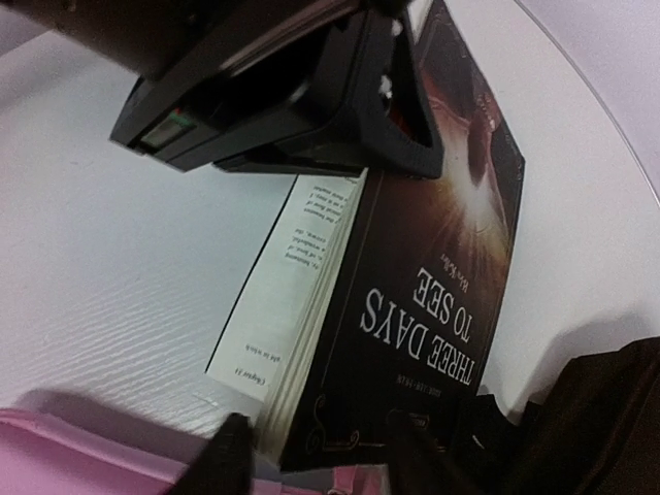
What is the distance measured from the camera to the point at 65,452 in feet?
0.409

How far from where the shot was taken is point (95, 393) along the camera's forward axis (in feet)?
0.517

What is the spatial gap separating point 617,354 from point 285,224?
0.225m

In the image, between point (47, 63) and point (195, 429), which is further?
point (47, 63)

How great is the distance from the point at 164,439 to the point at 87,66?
0.902 feet

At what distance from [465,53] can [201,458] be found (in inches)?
8.65

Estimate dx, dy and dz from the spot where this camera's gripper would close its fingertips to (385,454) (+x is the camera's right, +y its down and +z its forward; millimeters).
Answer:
(21, 25, 22)

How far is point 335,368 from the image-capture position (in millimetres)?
94

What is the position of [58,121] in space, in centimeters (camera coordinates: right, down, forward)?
(-19.4, -9.3, 19.9)

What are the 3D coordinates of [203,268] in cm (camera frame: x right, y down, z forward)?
(-6.6, 1.1, 18.9)

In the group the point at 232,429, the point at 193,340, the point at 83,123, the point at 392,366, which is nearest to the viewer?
the point at 232,429

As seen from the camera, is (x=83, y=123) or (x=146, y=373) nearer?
(x=146, y=373)

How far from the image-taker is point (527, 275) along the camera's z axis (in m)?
0.224

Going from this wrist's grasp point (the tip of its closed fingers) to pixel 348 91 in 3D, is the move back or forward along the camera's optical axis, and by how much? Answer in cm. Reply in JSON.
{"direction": "back", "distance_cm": 3.0}

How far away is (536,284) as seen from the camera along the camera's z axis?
22.4 cm

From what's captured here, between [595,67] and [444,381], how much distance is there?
0.468 meters

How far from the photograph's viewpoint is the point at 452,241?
0.150m

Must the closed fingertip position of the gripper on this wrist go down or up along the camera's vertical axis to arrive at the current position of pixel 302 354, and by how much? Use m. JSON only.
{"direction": "up", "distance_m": 0.023}

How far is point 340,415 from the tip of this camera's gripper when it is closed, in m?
0.004

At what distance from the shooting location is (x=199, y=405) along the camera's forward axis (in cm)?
16.7

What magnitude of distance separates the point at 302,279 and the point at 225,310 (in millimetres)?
46

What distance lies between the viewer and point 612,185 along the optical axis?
276 millimetres

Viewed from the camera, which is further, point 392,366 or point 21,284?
point 21,284

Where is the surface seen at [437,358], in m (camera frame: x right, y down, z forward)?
(0.049, 0.047, 0.141)

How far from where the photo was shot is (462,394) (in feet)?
0.550

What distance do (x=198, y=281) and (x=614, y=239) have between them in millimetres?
347

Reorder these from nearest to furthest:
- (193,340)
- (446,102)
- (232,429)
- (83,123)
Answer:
(232,429), (446,102), (193,340), (83,123)
